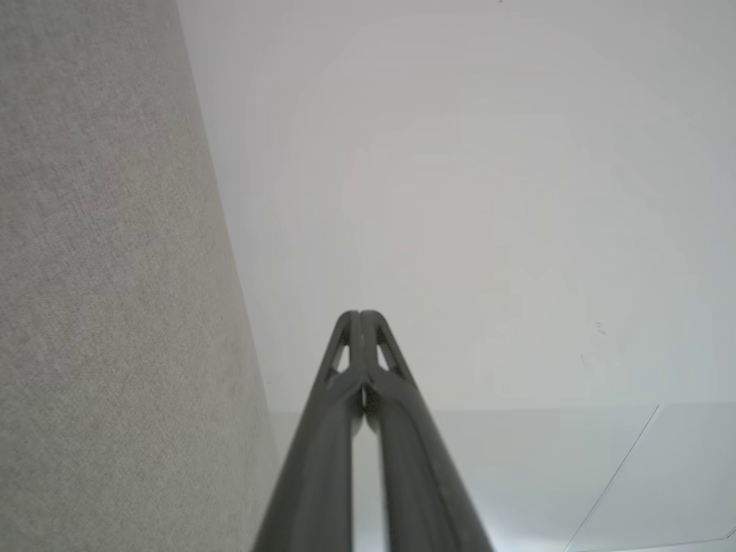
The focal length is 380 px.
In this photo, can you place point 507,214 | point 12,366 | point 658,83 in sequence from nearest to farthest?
point 12,366 < point 658,83 < point 507,214

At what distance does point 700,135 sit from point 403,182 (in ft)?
1.255

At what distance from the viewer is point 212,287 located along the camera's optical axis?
0.347m

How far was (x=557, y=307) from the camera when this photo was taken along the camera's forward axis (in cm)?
64.8

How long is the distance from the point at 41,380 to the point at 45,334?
0.020m

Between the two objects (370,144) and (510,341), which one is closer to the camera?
(370,144)

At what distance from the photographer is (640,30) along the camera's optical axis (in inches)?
16.32

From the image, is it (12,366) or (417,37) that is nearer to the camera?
(12,366)

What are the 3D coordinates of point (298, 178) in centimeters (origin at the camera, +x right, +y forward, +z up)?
(-10.4, 56.7, 14.9)

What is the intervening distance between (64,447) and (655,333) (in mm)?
807

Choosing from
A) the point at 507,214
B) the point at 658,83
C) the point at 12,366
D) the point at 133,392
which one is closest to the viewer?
the point at 12,366

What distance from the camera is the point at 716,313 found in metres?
0.624

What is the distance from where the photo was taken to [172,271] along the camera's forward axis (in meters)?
0.272

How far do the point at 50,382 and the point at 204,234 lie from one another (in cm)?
18.8

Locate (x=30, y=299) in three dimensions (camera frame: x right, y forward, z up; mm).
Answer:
(-145, 158, -10)

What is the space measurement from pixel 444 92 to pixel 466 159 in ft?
0.313

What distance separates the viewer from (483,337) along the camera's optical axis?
702 mm

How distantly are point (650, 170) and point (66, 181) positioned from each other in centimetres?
62.2

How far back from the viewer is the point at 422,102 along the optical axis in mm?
494

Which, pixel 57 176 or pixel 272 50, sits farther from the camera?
pixel 272 50

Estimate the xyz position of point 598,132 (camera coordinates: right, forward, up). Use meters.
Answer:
(0.297, 0.478, 0.185)

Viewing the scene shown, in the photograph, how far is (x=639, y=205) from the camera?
1.732ft

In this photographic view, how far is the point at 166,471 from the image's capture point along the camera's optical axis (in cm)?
26.0
